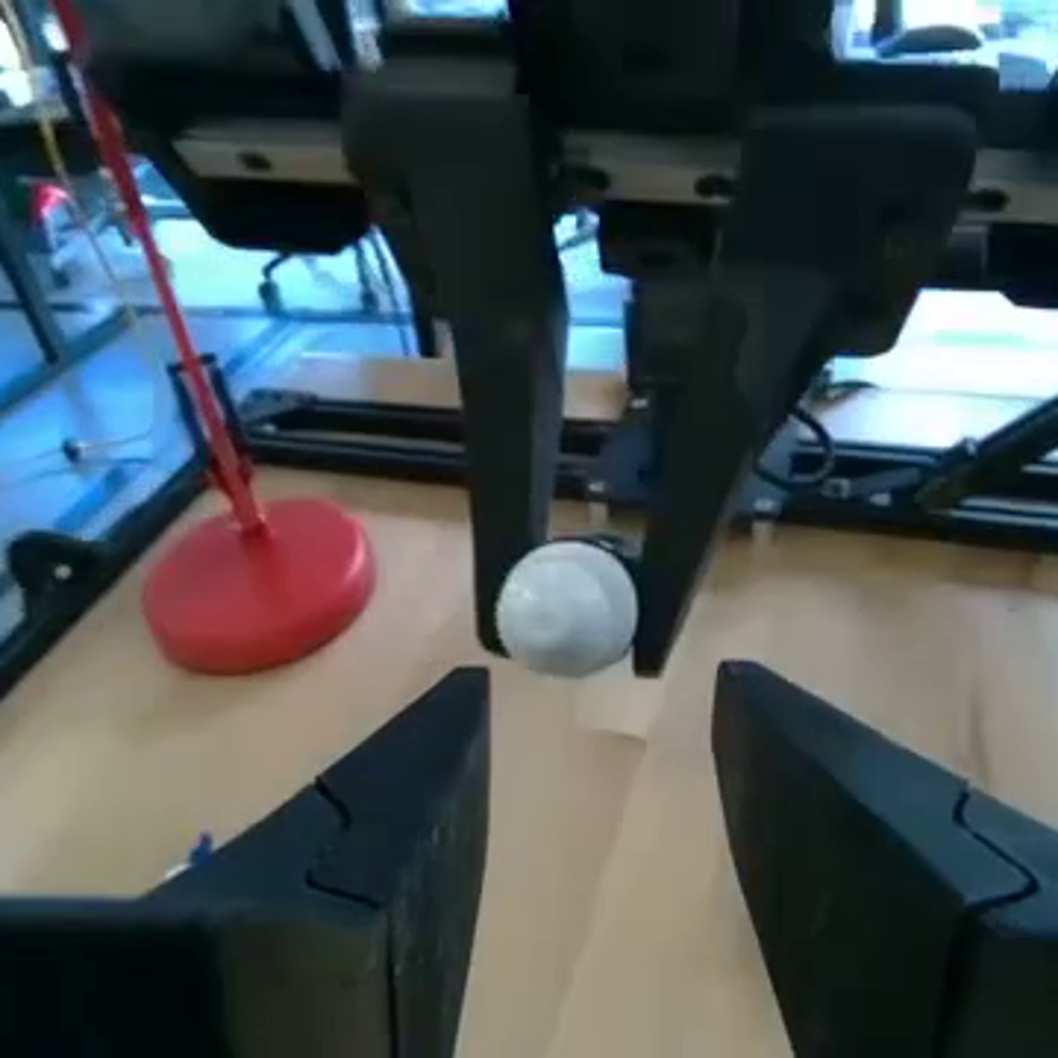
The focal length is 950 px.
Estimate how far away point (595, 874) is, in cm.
43.2
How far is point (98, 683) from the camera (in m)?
0.580
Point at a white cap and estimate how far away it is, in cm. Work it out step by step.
Pixel: (571, 598)
Edges: (495, 608), (636, 608)
Apparent span = 636 - 495 = 141 px
Actual span ≈ 1.8 cm
Depth = focal length * actual span / apparent span = 950 * 1.8 / 141 = 12.1 cm
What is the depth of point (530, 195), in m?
0.139
